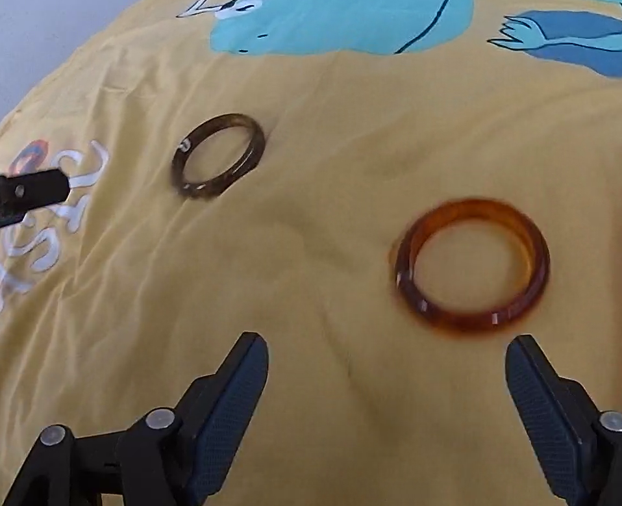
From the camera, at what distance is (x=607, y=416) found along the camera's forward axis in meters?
0.063

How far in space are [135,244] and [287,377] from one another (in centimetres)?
15.4

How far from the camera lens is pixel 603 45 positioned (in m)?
0.243

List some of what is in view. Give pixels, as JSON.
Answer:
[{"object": "dark bangle", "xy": [217, 156]}, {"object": "amber bangle", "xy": [472, 273]}]

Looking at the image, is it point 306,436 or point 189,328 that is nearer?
point 306,436

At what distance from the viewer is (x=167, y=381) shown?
0.194 metres

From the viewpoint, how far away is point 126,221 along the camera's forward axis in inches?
11.09

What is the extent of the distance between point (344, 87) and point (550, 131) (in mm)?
154

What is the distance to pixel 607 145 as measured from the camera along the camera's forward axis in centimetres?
18.7

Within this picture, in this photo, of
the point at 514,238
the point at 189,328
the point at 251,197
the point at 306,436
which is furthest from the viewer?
the point at 251,197

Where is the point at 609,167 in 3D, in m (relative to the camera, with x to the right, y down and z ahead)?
(0.169, -0.049, 0.179)

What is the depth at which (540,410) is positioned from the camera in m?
0.078

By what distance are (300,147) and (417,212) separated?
9.4cm

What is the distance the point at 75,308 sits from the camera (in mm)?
245

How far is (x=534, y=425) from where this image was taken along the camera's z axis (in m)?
0.081

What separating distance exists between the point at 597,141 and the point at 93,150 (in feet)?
1.392

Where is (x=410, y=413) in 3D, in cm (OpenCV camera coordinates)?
(3.9, 6.7, 15.3)

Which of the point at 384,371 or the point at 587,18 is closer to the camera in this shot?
the point at 384,371
